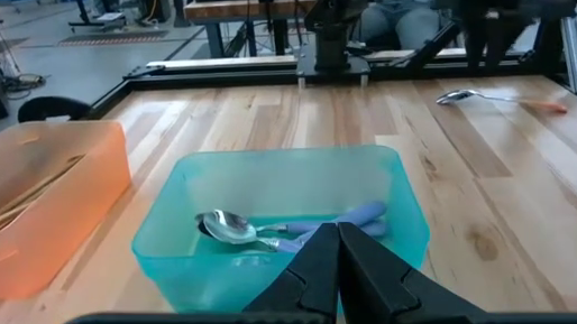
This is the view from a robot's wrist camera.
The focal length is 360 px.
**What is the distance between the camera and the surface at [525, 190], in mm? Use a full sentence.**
From the viewpoint of this photo, the surface at [525, 190] is 341 mm away.

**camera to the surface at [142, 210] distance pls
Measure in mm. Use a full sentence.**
Measured from the camera, the surface at [142, 210] is 365 mm away.

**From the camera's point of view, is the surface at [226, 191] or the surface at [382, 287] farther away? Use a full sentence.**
Of the surface at [382, 287] and the surface at [226, 191], the one sitting further away is the surface at [226, 191].

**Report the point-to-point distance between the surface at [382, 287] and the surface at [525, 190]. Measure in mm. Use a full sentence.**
The real-world distance between the surface at [382, 287] and the surface at [525, 190] is approximately 350 mm.

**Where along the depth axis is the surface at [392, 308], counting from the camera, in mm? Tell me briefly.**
The surface at [392, 308] sits 58 mm from the camera.

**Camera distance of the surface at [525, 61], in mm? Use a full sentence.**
The distance between the lens and the surface at [525, 61] is 594 mm.

